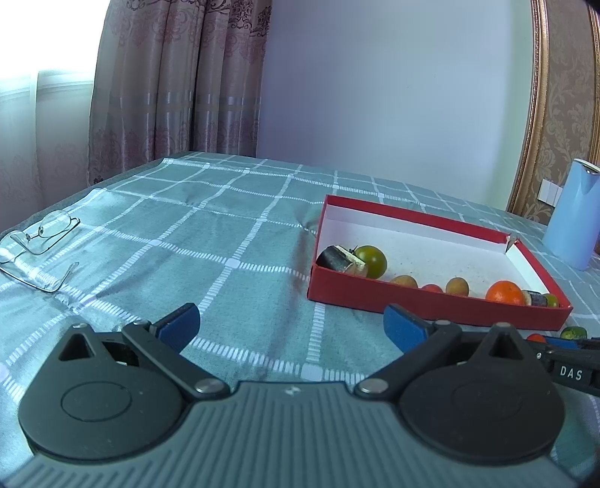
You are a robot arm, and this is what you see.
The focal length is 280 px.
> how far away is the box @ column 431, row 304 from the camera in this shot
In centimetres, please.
Approximately 20.7 cm
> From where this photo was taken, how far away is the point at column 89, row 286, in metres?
Approximately 0.190 m
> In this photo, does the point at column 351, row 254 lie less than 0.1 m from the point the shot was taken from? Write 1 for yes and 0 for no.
0
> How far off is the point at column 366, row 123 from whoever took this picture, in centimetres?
Approximately 111.1 cm
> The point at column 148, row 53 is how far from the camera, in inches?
Approximately 25.7 in
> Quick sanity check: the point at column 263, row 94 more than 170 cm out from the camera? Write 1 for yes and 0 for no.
0
